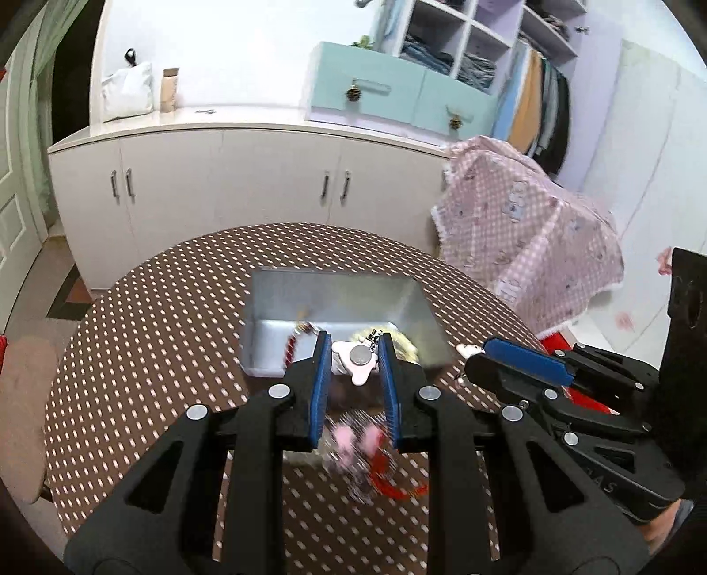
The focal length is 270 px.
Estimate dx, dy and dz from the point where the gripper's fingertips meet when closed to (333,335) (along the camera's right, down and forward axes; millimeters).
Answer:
(-19, 22, 117)

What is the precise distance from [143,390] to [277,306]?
142mm

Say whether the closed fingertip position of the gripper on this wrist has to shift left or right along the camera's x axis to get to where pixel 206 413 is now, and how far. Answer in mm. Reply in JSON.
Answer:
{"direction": "left", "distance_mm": 43}

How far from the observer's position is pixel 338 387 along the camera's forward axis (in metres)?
0.161

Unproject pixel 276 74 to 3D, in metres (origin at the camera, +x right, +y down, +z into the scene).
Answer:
(-0.328, -0.833, 0.897)

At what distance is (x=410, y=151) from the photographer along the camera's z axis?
83.9cm

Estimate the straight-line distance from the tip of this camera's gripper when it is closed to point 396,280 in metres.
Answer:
0.112

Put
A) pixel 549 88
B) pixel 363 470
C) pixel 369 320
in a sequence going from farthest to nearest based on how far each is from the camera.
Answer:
1. pixel 549 88
2. pixel 369 320
3. pixel 363 470

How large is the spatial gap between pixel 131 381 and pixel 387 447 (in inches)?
8.33

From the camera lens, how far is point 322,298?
0.232 metres

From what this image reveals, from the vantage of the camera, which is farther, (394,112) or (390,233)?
(390,233)

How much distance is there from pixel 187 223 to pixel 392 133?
0.779 m

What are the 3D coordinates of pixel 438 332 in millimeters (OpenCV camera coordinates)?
(62, 44, 196)

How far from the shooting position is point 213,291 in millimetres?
254

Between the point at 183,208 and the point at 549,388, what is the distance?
3.165ft

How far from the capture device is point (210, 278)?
26.8 cm

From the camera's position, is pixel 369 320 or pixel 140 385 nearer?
pixel 140 385

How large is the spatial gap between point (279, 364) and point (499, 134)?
3.675ft

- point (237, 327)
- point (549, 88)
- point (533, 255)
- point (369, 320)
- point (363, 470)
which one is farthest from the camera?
point (549, 88)

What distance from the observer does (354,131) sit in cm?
77.0

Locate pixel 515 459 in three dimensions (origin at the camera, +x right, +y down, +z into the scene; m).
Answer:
(0.039, 0.045, 0.046)

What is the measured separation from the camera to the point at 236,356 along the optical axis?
208mm

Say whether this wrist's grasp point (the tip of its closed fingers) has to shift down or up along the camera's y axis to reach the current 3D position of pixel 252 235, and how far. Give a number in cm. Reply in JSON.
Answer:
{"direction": "up", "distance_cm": 8.5}

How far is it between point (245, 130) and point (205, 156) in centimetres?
14.6

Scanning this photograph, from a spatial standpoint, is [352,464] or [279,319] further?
[279,319]

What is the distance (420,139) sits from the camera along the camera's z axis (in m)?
0.918

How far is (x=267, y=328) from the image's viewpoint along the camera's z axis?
0.236m
